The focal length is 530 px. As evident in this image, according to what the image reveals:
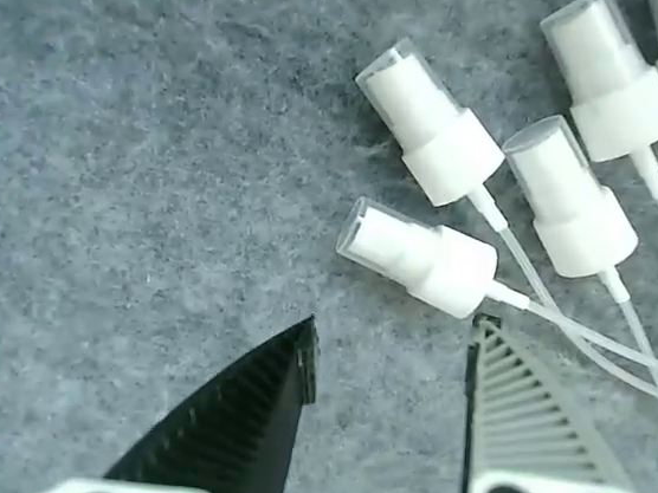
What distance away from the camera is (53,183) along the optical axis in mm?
156

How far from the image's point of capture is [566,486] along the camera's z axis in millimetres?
75

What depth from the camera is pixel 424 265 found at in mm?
143

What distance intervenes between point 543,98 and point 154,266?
12.4cm

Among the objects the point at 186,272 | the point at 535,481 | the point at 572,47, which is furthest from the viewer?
the point at 186,272

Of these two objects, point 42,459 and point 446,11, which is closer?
point 446,11

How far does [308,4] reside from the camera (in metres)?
0.148

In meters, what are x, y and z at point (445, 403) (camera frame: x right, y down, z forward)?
(0.037, 0.050, 0.170)

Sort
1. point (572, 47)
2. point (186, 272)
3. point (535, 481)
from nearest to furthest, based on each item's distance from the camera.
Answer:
point (535, 481)
point (572, 47)
point (186, 272)

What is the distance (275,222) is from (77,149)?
6.0cm

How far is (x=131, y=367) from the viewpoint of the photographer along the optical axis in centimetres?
16.6

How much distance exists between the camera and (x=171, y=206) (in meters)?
0.158

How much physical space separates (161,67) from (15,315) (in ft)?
0.285

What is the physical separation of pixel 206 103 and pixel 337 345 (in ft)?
0.269

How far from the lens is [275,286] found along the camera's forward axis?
0.534 ft

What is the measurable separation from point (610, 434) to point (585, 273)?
0.215ft

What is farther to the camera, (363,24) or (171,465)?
(363,24)

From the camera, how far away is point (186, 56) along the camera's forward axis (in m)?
0.150

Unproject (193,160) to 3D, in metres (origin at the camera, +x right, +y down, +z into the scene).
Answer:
(-0.039, -0.025, 0.156)

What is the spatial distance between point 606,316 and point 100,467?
0.551ft

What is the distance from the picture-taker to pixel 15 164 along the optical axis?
156 millimetres

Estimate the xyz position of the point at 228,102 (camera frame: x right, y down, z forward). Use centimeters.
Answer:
(-2.8, -4.1, 15.3)

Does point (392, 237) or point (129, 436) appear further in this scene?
point (129, 436)
